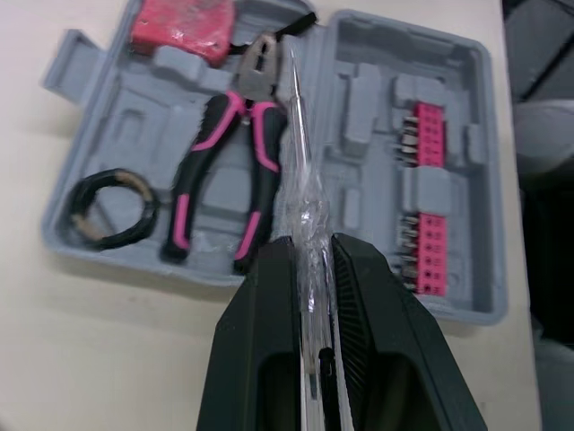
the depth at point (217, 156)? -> 0.205 meters
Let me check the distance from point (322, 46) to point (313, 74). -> 0.026 meters
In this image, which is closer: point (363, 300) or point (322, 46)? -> point (363, 300)
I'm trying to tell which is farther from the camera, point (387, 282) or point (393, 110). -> point (393, 110)
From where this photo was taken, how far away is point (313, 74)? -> 0.229 meters
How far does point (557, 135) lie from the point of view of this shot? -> 0.326 meters
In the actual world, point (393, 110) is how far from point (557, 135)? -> 0.209 meters
